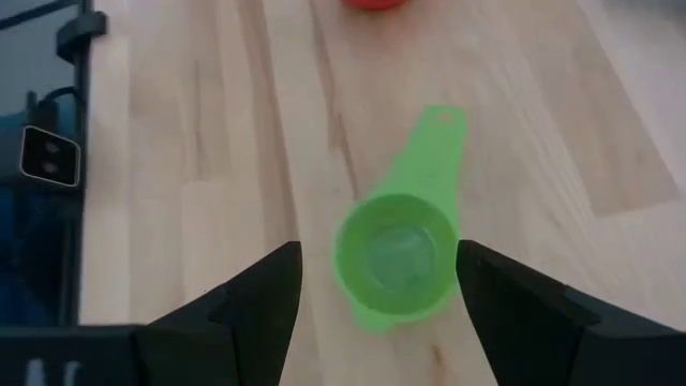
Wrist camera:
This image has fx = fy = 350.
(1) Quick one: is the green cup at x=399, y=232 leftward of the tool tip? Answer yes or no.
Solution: No
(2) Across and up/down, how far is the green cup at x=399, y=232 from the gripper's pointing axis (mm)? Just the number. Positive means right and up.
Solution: [25, -46]
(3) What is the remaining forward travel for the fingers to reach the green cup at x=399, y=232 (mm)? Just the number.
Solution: 107
